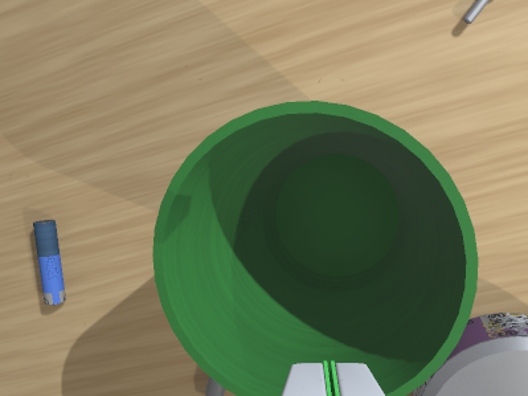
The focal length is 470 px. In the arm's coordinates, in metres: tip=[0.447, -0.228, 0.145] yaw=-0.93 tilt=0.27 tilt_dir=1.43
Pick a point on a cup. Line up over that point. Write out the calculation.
Cup: pixel (314, 250)
Going straight down, the gripper lands at: (355, 248)
Gap right in the image: about -0.020 m
Gap up in the image: about -0.003 m
Image right, in the arm's axes = (cos(yaw), sin(yaw)) = (cos(-0.93), sin(-0.93)) = (0.598, -0.802)
Image up, in the arm's axes = (-sin(yaw), cos(yaw)) = (0.802, 0.598)
Move = gap right * image right + gap up * image up = -0.020 * (0.598, -0.802) + (-0.003) * (0.802, 0.598) = (-0.014, 0.014) m
Goal = tip + move = (0.447, -0.228) + (-0.014, 0.014) = (0.433, -0.214) m
Length of the move = sqrt((-0.014)^2 + 0.014^2) = 0.01980 m
Lined up before the move (within 0.02 m)? 0.01980 < 0.02, so yes
